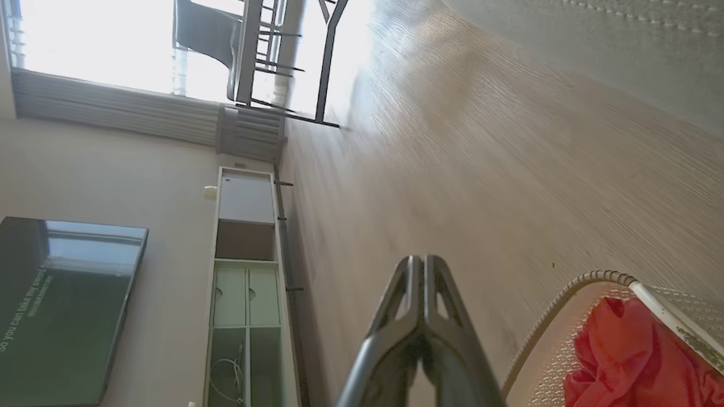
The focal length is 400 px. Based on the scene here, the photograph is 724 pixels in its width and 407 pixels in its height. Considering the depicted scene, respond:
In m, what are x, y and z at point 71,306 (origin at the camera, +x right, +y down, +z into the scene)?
(-1.383, 0.495, 2.103)

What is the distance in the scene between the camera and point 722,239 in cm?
37.0

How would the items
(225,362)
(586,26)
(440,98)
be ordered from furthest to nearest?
(225,362) → (440,98) → (586,26)

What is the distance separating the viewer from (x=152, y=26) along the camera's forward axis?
136.37 inches

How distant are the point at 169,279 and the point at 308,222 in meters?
0.85

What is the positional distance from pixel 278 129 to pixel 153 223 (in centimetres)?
131.4

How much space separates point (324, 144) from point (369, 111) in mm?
722

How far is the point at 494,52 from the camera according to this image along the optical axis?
2.654 feet

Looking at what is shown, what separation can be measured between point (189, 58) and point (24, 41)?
115.3 cm

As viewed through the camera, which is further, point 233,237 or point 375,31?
point 233,237

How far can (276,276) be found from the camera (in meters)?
2.19

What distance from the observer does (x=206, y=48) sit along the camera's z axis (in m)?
3.35

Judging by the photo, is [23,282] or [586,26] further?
[23,282]

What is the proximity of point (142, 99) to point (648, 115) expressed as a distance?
3902 millimetres

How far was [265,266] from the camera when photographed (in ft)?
7.34

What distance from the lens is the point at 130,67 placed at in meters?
3.58

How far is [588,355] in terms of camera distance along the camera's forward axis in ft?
1.30

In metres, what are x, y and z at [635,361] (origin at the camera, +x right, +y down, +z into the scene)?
(0.273, 0.159, 0.364)

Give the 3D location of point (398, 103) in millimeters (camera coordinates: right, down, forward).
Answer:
(120, -324, 1294)

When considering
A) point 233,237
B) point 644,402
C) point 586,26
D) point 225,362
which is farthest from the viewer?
point 233,237

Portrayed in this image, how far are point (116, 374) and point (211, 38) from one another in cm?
249.0

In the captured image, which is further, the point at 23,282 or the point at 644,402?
the point at 23,282

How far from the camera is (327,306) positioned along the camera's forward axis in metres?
1.87
